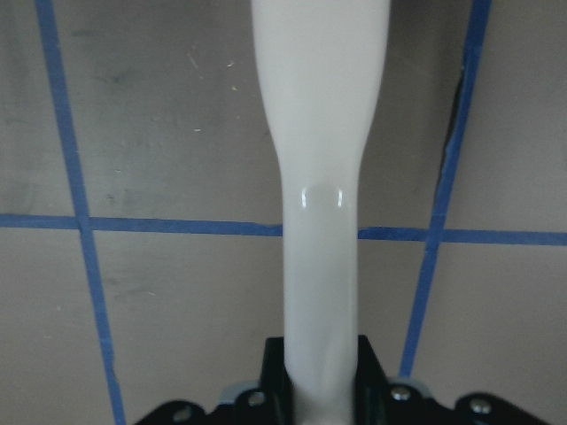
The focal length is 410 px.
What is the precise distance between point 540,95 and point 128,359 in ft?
1.120

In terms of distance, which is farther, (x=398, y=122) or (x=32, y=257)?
(x=32, y=257)

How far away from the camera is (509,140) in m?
0.244

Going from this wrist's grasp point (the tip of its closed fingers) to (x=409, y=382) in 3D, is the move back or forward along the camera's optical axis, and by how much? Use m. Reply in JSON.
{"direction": "back", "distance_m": 0.041}

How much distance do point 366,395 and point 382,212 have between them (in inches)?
6.26

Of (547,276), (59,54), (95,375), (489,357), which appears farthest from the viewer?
(95,375)

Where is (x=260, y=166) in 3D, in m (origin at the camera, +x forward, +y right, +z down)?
(0.258, -0.015, -0.030)

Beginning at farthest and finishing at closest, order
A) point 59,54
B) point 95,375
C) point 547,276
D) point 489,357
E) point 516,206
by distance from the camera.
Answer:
point 95,375 > point 489,357 > point 547,276 > point 516,206 > point 59,54

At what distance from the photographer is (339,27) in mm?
117

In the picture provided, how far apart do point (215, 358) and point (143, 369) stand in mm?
62

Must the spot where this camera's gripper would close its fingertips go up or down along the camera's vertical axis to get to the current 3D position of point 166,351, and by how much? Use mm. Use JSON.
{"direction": "down", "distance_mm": 51}

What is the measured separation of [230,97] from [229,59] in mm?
21

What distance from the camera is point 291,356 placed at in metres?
0.131

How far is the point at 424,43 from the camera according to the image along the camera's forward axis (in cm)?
22.0

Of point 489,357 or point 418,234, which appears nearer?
point 418,234

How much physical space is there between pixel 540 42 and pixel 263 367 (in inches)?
8.69

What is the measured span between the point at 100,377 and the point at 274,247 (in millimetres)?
192

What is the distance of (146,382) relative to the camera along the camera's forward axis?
34.0 cm

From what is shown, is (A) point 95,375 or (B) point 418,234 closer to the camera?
(B) point 418,234

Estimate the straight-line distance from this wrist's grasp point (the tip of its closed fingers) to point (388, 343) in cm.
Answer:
17.3

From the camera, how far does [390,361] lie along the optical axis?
0.322 meters

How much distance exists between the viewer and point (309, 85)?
0.121m

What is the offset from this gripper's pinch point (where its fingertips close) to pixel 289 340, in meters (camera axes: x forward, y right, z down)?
(-0.028, -0.011, -0.017)

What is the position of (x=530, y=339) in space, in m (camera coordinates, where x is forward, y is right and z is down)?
(0.309, 0.185, 0.095)

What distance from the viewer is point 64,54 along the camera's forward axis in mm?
233

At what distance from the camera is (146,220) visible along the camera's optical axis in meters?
0.276

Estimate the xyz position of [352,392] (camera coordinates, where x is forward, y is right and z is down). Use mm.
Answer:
(133, 22, 58)
